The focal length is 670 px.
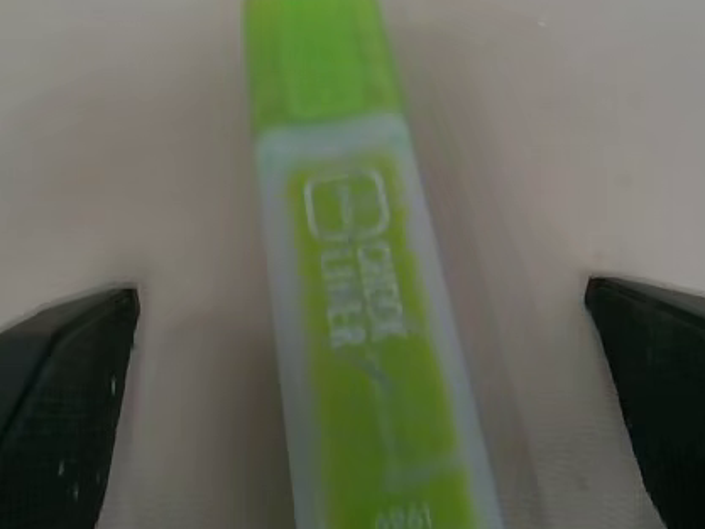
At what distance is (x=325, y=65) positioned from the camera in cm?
9.9

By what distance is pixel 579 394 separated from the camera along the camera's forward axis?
0.319ft

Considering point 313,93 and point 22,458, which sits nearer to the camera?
point 22,458

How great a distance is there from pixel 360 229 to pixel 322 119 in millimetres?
18

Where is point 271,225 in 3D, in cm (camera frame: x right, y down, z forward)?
(-1.1, -0.5, 9.1)

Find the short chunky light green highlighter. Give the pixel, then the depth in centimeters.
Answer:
(364, 299), 8.4 centimeters

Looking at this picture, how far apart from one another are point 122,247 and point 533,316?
0.215 ft

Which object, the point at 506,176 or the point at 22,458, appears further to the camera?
the point at 506,176

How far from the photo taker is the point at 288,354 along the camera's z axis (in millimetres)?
84

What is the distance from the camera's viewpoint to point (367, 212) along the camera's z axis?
89 mm

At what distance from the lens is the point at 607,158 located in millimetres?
113

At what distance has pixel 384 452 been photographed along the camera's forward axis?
0.078m

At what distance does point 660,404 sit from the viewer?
0.270 ft

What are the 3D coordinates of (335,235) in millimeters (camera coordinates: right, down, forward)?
(-2, -4, 87)

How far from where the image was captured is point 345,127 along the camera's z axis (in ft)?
0.309

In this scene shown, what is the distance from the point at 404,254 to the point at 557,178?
39 millimetres
